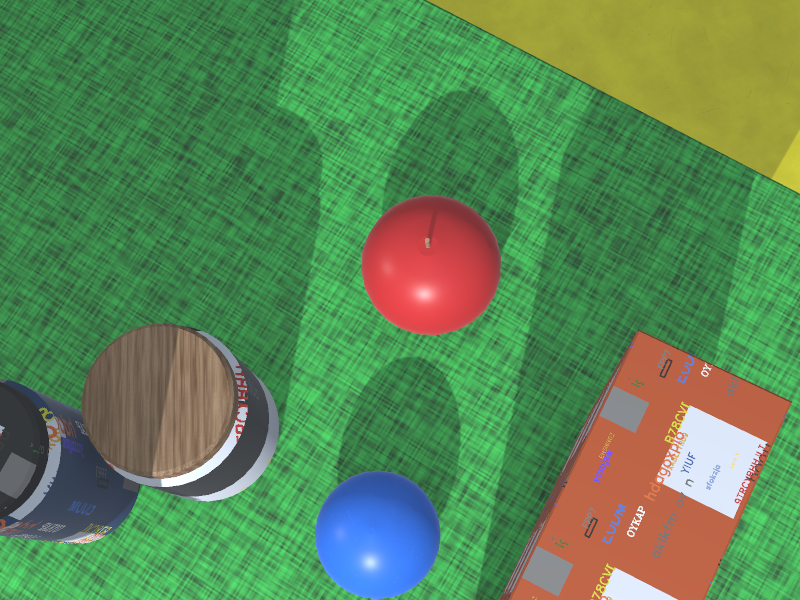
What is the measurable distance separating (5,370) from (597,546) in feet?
1.320

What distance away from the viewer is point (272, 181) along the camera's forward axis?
68.5 cm

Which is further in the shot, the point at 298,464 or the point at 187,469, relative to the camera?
the point at 298,464

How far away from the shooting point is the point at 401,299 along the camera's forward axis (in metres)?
0.597

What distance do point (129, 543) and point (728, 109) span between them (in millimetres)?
1085

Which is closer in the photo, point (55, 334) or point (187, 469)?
point (187, 469)

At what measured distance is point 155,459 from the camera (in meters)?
0.531

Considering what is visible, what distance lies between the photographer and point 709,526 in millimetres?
413

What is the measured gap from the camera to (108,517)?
1.988ft

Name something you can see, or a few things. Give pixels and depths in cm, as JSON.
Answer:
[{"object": "ball", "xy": [377, 534], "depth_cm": 56.0}]

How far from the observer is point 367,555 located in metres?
0.560

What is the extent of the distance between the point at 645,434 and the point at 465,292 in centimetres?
19.0

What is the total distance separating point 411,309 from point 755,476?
230 millimetres

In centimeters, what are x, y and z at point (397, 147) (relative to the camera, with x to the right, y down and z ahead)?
(-0.2, -9.4, 68.5)

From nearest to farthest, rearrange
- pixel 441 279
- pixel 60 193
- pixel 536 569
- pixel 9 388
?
1. pixel 536 569
2. pixel 9 388
3. pixel 441 279
4. pixel 60 193

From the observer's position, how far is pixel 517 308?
0.653m

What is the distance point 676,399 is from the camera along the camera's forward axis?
425 millimetres

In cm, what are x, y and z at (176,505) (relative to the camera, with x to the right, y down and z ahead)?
(-12.8, 11.8, 63.8)
